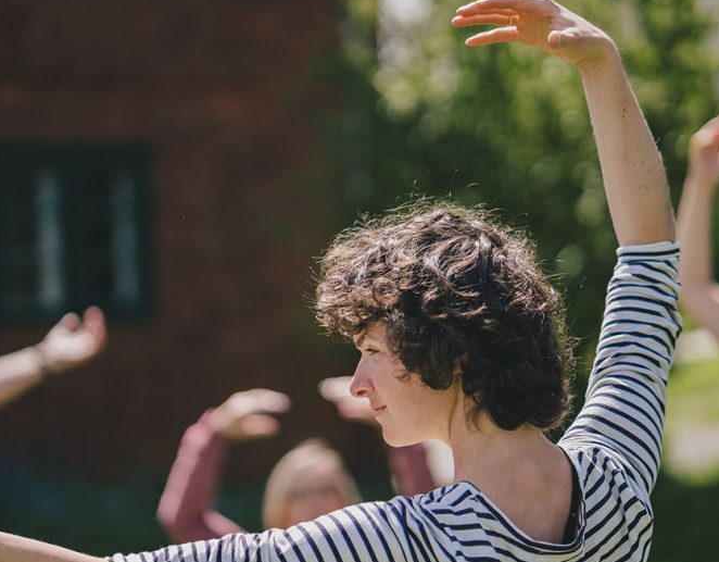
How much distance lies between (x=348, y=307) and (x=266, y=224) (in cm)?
868

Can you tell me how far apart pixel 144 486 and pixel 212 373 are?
1.21 meters

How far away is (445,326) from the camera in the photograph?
170cm

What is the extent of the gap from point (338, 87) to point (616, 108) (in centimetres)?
808

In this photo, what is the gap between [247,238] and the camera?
440 inches

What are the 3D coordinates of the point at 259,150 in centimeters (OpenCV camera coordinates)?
(-91, -118, 1119)

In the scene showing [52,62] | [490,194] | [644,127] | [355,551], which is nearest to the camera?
[355,551]

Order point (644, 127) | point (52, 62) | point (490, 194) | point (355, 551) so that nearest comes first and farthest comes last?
point (355, 551) < point (644, 127) < point (490, 194) < point (52, 62)

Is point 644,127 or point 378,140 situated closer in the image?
point 644,127

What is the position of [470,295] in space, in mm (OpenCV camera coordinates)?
(154, 20, 1706)

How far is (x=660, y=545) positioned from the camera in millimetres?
8789

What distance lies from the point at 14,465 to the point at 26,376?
6.91 meters

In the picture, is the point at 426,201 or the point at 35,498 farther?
the point at 35,498

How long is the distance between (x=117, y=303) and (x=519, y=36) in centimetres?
929

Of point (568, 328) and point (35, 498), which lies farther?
point (35, 498)

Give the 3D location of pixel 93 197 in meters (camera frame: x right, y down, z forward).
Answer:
(-2.39, -0.75, 11.03)

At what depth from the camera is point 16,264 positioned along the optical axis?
35.6ft

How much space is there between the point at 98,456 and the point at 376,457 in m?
2.55

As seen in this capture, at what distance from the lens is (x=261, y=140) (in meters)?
11.2

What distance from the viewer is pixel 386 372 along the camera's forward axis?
68.8 inches

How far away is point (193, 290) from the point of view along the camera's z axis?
11104 millimetres

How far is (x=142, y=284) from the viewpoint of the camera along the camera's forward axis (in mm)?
11007

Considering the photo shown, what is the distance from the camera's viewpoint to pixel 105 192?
36.3ft
